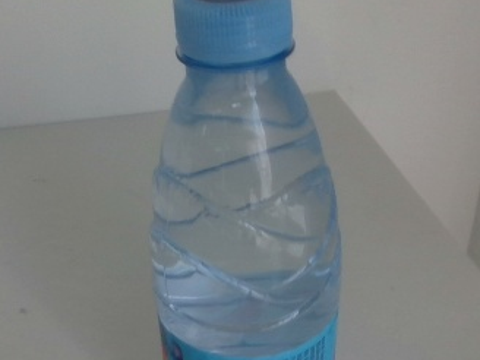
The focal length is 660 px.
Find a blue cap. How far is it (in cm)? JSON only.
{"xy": [230, 16], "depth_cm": 16.0}
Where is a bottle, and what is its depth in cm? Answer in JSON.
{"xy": [243, 227], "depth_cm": 19.9}
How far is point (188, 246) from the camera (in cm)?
20.6
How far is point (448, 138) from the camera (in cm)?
58.2
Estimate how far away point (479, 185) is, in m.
0.62
